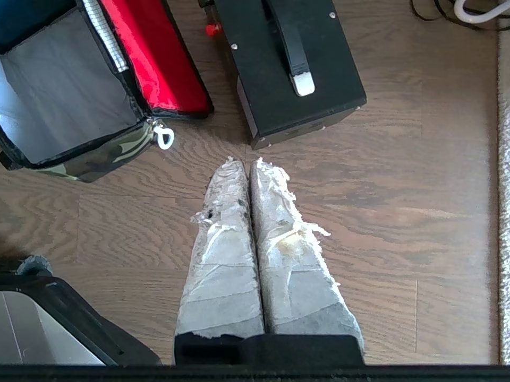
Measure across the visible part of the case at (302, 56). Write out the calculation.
Actual size ≈ 16.1 cm
Edge pixels: (237, 74), (348, 45)
Size in pixels = √((348 - 237)² + (74 - 45)²) = 115 px
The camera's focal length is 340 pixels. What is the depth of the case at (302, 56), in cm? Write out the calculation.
Depth = focal length · actual size / size in pixels = 340 · 16.1 / 115 = 47.6 cm
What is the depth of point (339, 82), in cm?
47.6
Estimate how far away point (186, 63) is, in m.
0.610
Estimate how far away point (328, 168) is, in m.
0.615
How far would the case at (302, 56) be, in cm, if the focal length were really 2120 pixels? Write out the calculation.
Depth = focal length · actual size / size in pixels = 2120 · 16.1 / 115 = 296.8 cm
